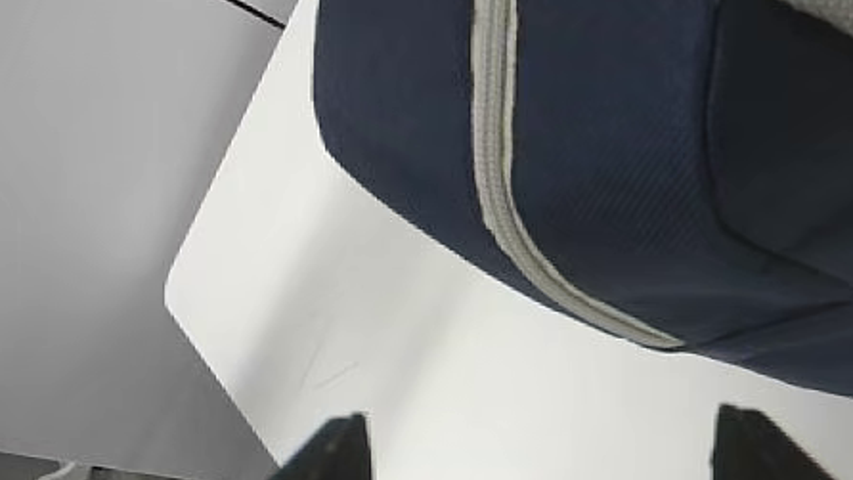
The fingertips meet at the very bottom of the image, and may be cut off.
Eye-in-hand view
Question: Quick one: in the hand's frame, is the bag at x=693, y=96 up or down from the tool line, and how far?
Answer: Up by 1.6 inches.

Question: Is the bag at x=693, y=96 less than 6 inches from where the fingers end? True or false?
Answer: True.

